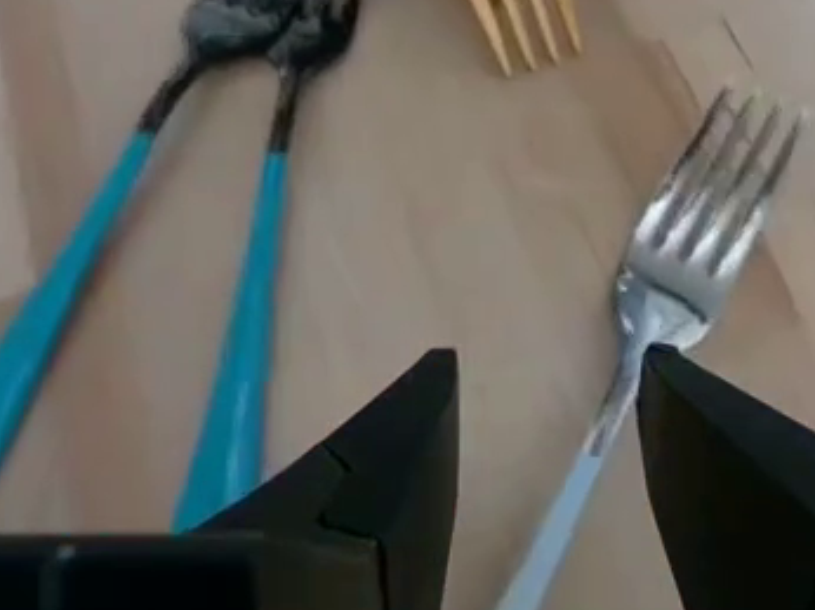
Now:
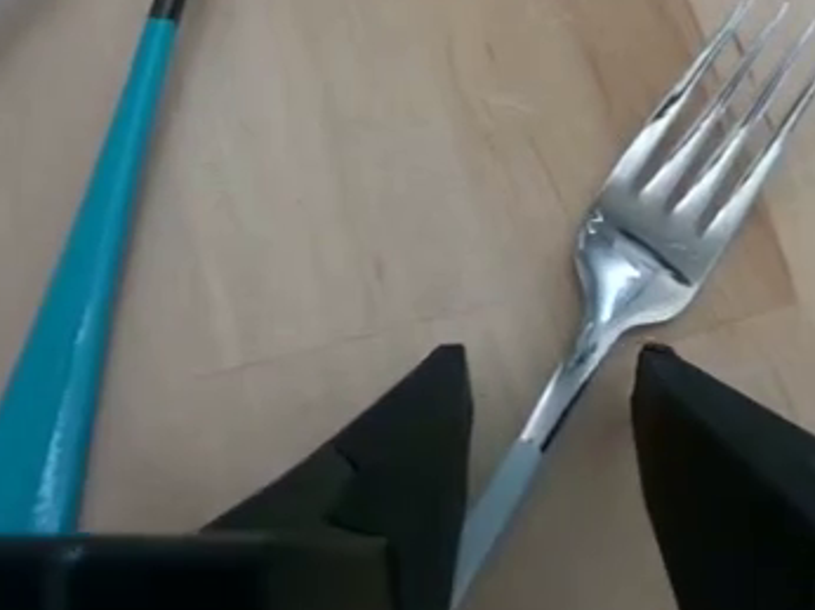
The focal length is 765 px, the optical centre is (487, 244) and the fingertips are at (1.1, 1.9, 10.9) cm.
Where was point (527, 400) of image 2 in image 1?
[586, 424]
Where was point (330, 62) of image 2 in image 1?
[406, 168]
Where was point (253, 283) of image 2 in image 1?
[367, 354]
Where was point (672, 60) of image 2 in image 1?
[675, 136]
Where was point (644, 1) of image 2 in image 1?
[648, 90]
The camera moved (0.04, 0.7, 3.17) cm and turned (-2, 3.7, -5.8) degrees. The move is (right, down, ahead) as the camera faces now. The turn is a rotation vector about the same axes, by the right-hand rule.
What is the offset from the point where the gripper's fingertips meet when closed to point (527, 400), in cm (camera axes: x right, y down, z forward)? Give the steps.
In image 1: (586, 424)
Lens distortion: small
Corrected for the turn = (586, 424) rotated by (2, -3.7, 5.8) degrees = (519, 402)
Shift in x = 519 - 527 = -8 px, too small to triangulate
Estimated depth ≈ 11.0 cm
Right of the camera = (x - centre x) × depth / focal length = (527 - 487) × 11.0 / 765 = 0.6 cm
Down from the camera = (y - centre y) × depth / focal length = (400 - 244) × 11.0 / 765 = 2.2 cm
From the fingertips = (right, down, depth) - fingertips = (0.6, 2.2, 11.0) - (1.1, 1.9, 10.9) = (-0.5, 0.3, 0.1) cm
Between the fingers? yes
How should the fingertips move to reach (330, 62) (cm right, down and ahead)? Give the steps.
In image 1: (406, 168)
Lens distortion: small
Corrected for the turn = (406, 168) rotated by (2, -3.7, 5.8) degrees = (365, 130)
Shift in y = 130 - 62 = 68 px
Pixels from centre = 130 - 244 = -114 px
Depth = (focal length × move down - pixels from centre × move ahead) / shift = (765 × 0.7 - (-114) × 3.17) / 68 = (535.5 - (-361.38)) / 68 = 896.88 / 68 = 13.2 cm
Right of the camera = (x - centre x) × depth / focal length = (330 - 487) × 13.2 / 765 = -2.7 cm
Down from the camera = (y - centre y) × depth / focal length = (62 - 244) × 13.2 / 765 = -3.1 cm
From the fingertips = (right, down, depth) - fingertips = (-2.7, -3.1, 13.2) - (1.1, 1.9, 10.9) = (-3.8, -5.0, 2.3) cm
Between the fingers? no
